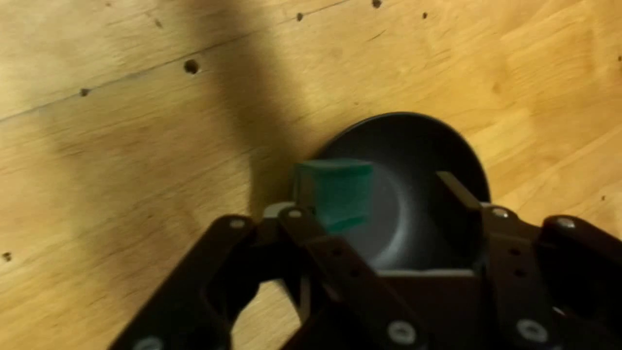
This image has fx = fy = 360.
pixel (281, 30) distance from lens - 30.6 cm.
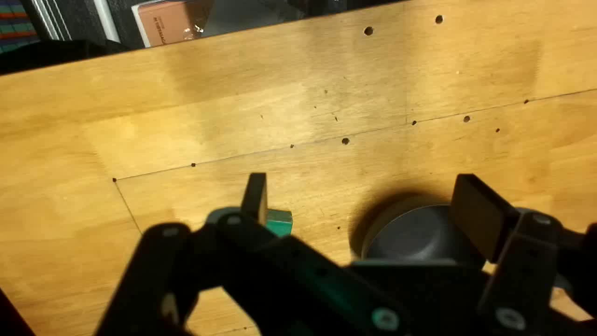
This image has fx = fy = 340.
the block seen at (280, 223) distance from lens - 49.3 cm.
